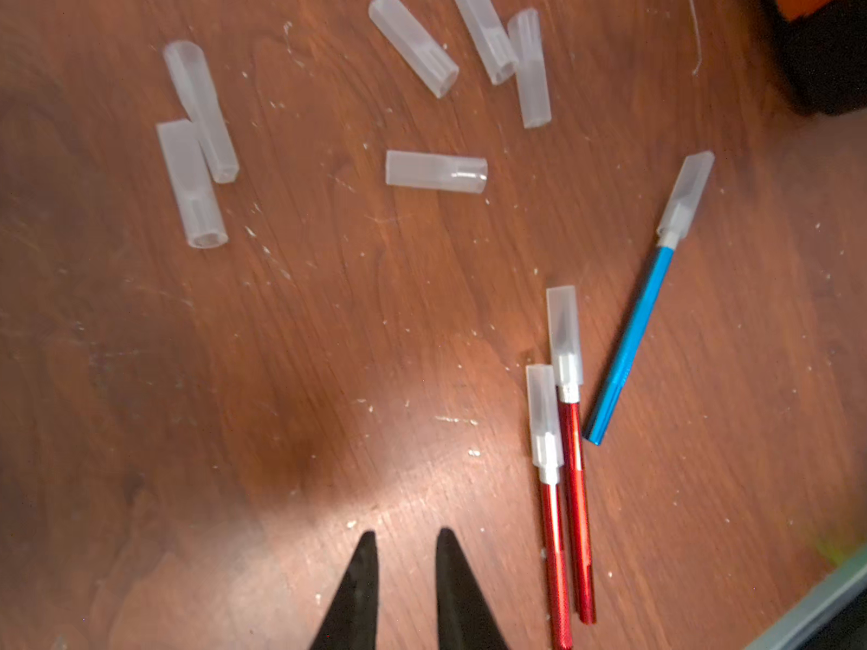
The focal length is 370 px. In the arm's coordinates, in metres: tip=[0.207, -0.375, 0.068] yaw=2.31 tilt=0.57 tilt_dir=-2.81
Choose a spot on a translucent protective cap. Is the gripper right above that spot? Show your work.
Translucent protective cap: pixel (185, 57)
Where the gripper would land: (376, 473)
Gap right in the picture: about -0.071 m
Gap up in the picture: about 0.147 m
Picture right, in the arm's axes = (cos(yaw), sin(yaw)) = (cos(2.31), sin(2.31)) = (-0.674, 0.739)
Picture up, in the arm's axes = (-sin(yaw), cos(yaw)) = (-0.739, -0.674)
Move = gap right * picture right + gap up * picture up = -0.071 * (-0.674, 0.739) + 0.147 * (-0.739, -0.674) = (-0.061, -0.152) m
Target = tip + move = (0.207, -0.375) + (-0.061, -0.152) = (0.146, -0.527) m
Length of the move = sqrt((-0.061)^2 + (-0.152)^2) = 0.164 m
Lined up (within 0.02 m)? 0.164 >= 0.02, so no
